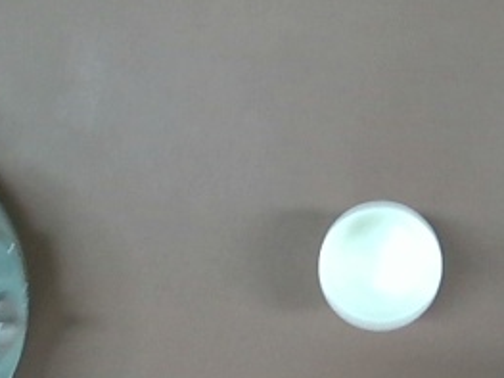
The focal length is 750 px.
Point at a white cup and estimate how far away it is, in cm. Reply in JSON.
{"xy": [382, 258], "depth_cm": 46.5}
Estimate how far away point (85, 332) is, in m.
0.567
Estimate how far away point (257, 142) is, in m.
0.544
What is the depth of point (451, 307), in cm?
54.9
